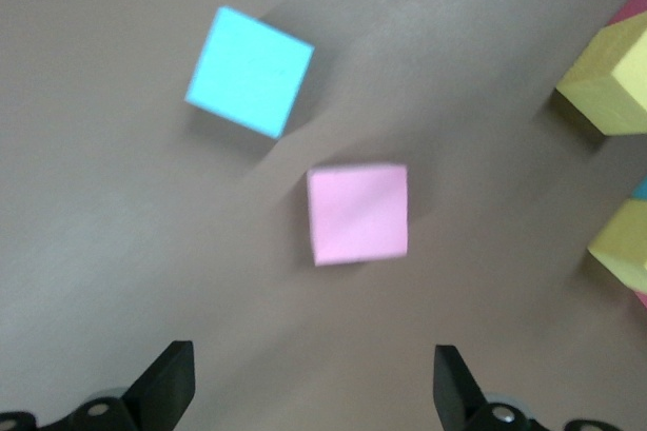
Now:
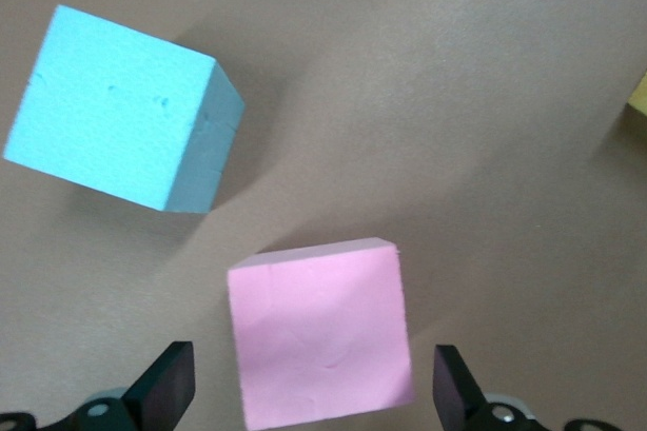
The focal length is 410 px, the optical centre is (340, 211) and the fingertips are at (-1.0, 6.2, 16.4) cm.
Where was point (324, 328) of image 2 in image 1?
[363, 210]
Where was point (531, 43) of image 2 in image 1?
[500, 41]
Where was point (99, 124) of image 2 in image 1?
[244, 83]
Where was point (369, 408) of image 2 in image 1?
[382, 256]
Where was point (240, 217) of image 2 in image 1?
[300, 143]
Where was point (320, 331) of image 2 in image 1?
[361, 212]
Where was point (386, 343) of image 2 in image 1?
[395, 222]
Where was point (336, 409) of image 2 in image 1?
[365, 255]
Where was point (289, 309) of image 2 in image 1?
[345, 198]
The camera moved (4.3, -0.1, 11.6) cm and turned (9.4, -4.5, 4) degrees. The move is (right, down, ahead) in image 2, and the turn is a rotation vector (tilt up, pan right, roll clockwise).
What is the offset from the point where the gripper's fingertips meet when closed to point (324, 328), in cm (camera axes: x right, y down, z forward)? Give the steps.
In image 1: (363, 210)
Lens distortion: small
Corrected for the turn = (363, 210) rotated by (-9.4, 4.5, -4) degrees = (398, 275)
Parallax in x = 398 - 324 = 74 px
Pixels from centre = 398 - 340 = 58 px
Depth = (focal length * move right - pixels from centre * move ahead) / parallax = (410 * 4.3 - 58 * 11.6) / 74 = (1763 - 672.8) / 74 = 1090.2 / 74 = 14.7 cm
Right of the camera = (x - centre x) * depth / focal length = (324 - 340) * 14.7 / 410 = -0.6 cm
Down from the camera = (y - centre y) * depth / focal length = (328 - 211) * 14.7 / 410 = 4.2 cm
From the fingertips = (right, down, depth) - fingertips = (-0.6, 4.2, 14.7) - (-1.0, 6.2, 16.4) = (0.4, -2.0, -1.7) cm
Between the fingers? no
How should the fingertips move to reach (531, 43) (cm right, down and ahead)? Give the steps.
In image 1: (500, 41)
Lens distortion: small
Corrected for the turn = (500, 41) rotated by (-9.4, 4.5, -4) degrees = (518, 100)
Parallax in y = 100 - 43 = 57 px
Pixels from centre = 100 - 211 = -111 px
Depth = (focal length * move down - pixels from centre * move ahead) / parallax = (410 * (-0.1) - (-111) * 11.6) / 57 = (-41 - (-1287.6)) / 57 = 1246.6 / 57 = 21.9 cm
Right of the camera = (x - centre x) * depth / focal length = (531 - 340) * 21.9 / 410 = 10.2 cm
Down from the camera = (y - centre y) * depth / focal length = (43 - 211) * 21.9 / 410 = -9.0 cm
From the fingertips = (right, down, depth) - fingertips = (10.2, -9.0, 21.9) - (-1.0, 6.2, 16.4) = (11.2, -15.2, 5.5) cm
Between the fingers? no
